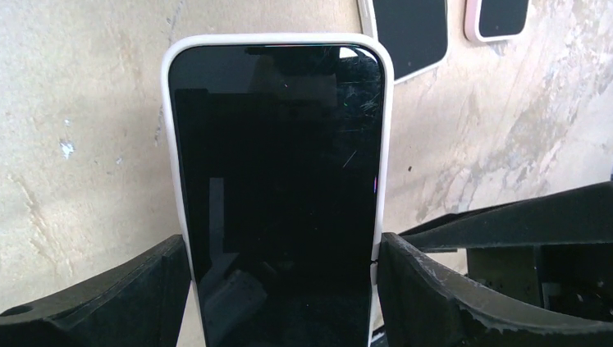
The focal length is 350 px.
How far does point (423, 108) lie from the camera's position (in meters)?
0.287

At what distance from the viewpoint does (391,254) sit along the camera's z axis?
4.72 inches

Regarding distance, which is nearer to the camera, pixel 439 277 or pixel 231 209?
pixel 439 277

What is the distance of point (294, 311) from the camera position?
0.139 meters

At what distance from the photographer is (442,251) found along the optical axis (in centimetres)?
16.9

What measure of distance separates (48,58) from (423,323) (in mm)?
179

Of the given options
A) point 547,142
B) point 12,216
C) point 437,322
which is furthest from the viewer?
point 547,142

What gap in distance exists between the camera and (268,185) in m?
0.122

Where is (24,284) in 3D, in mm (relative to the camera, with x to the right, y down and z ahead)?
(-138, 54, 168)

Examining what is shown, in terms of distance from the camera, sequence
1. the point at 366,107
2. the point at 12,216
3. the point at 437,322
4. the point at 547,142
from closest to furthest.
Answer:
1. the point at 437,322
2. the point at 366,107
3. the point at 12,216
4. the point at 547,142

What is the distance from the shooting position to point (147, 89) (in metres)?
0.176

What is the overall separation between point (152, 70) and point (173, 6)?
3.3 centimetres

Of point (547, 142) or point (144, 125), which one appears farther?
point (547, 142)

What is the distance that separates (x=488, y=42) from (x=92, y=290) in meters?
0.342

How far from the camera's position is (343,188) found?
124 mm

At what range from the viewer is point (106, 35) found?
0.530 ft

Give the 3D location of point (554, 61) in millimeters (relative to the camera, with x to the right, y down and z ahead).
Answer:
(266, -121, 379)

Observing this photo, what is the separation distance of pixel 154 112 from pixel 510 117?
0.341 meters

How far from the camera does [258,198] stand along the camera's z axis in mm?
123

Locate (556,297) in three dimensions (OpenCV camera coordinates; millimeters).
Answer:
(116, 57, 161)

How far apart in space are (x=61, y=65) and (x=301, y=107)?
0.118 m

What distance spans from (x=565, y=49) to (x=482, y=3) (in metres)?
0.181

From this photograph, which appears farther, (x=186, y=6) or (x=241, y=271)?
(x=186, y=6)
